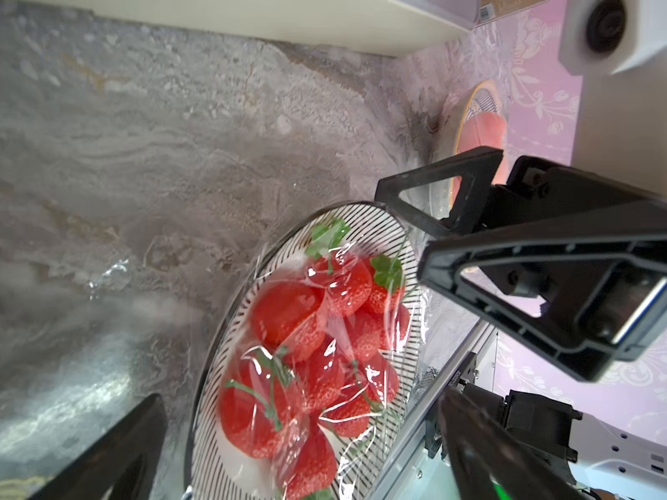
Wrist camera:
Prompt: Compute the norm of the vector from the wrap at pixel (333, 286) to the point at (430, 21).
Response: Somewhere around 6.2 in.

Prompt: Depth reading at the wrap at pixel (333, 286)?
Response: Close to 6.3 in.

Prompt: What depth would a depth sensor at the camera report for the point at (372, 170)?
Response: It's 9.5 in away.

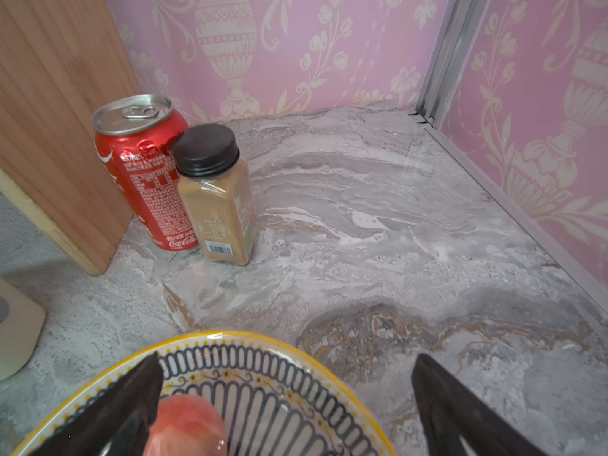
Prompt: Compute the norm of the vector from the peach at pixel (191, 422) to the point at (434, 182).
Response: Somewhere around 12.1 in.

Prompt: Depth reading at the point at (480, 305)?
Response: Close to 8.3 in.

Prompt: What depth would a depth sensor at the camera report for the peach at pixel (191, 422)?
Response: It's 4.5 in away.

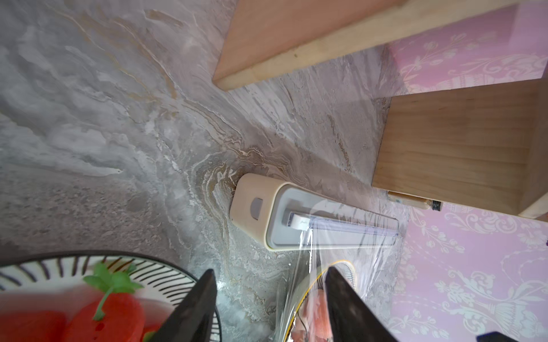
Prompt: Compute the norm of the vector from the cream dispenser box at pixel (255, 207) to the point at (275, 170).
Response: Somewhere around 2.9 in.

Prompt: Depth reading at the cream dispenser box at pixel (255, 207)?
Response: Close to 6.3 in.

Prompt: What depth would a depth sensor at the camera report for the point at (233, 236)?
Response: It's 7.8 in away.

